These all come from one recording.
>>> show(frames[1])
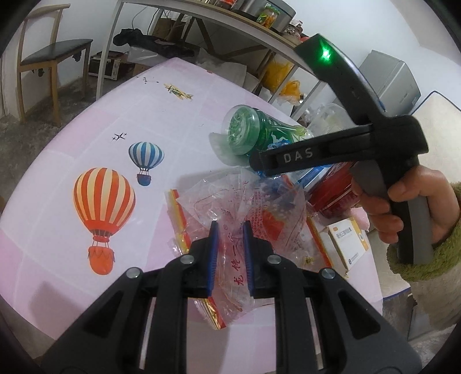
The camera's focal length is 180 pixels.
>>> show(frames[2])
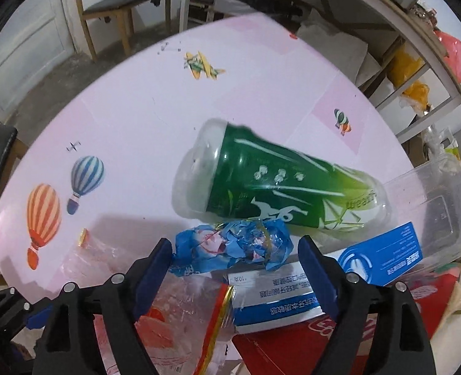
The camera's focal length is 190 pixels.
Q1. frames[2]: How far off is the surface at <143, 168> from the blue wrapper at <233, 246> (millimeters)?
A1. 121 mm

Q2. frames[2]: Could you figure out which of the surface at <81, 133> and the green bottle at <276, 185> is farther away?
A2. the surface at <81, 133>

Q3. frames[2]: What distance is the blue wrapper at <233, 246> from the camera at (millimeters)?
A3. 104 mm

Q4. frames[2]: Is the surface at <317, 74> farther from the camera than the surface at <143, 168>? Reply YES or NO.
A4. YES

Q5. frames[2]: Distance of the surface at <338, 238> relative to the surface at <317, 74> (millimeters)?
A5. 294 mm

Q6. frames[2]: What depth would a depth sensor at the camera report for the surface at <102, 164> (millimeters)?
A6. 162 mm

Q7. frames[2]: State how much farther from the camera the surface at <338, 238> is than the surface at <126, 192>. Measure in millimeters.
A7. 27 mm

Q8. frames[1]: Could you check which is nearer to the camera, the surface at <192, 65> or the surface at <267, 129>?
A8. the surface at <267, 129>

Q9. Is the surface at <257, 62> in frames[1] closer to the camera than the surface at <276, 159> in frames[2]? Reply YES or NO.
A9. NO

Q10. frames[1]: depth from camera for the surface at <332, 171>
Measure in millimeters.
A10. 218 mm

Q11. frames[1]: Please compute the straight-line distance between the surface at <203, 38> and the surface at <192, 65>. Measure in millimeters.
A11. 1220 mm

